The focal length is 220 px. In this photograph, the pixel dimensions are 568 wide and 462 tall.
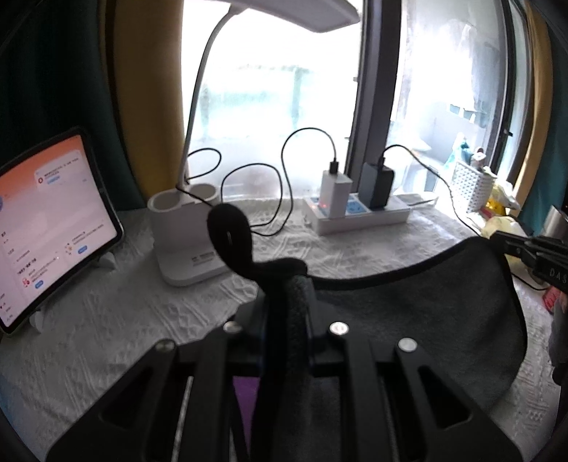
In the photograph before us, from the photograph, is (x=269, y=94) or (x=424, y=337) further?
(x=269, y=94)

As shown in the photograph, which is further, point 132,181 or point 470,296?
point 132,181

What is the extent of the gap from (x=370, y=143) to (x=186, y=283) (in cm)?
47.2

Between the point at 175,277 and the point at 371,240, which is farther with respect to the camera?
the point at 371,240

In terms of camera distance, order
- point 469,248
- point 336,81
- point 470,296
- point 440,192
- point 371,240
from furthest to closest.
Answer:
point 440,192
point 336,81
point 371,240
point 469,248
point 470,296

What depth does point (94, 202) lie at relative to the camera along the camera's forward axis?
0.214 metres

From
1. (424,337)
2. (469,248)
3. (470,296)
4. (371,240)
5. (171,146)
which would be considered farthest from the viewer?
(371,240)

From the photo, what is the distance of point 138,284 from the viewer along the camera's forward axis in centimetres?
21.3

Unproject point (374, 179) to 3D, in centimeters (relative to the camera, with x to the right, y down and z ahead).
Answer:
(13.9, -7.9, 31.6)

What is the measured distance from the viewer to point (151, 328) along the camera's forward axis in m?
0.173

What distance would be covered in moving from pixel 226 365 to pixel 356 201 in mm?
344

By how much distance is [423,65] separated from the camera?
384mm

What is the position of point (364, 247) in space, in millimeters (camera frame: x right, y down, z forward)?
(115, 24, 304)

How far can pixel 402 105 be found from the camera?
0.447 metres

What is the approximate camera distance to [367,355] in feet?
0.200

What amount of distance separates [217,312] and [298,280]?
135mm

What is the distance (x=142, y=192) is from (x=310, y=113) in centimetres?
37.4

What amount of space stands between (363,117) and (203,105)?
35.1 centimetres

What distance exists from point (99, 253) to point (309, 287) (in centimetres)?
27.8

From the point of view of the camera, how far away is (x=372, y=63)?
1.201ft

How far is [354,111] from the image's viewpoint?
1.515 ft

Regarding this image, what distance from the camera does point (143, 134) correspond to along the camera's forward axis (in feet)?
0.799

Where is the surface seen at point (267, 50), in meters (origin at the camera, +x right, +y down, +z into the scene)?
(-0.032, -0.353, 0.330)
